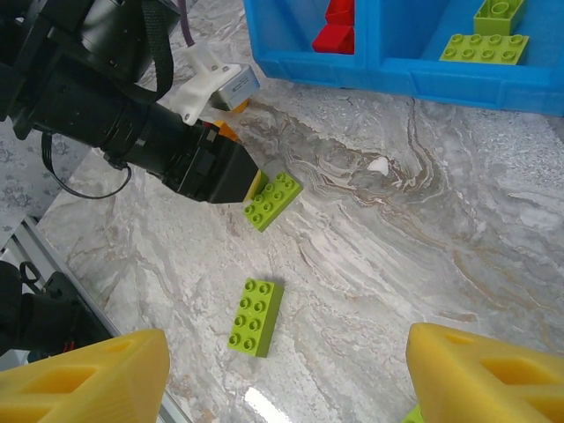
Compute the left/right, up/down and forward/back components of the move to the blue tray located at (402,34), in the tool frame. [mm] Right by 109 millimetres, up by 85 millimetres and forward by 281 millimetres.
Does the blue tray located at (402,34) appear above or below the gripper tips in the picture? Above.
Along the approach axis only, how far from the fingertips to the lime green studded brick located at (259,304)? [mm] 172 millimetres.
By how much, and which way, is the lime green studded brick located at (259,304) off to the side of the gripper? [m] Left by 0.021 metres.
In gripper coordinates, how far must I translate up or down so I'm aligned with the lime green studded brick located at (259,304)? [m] Down by 0.133 metres.
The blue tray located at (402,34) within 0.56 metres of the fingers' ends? Yes.
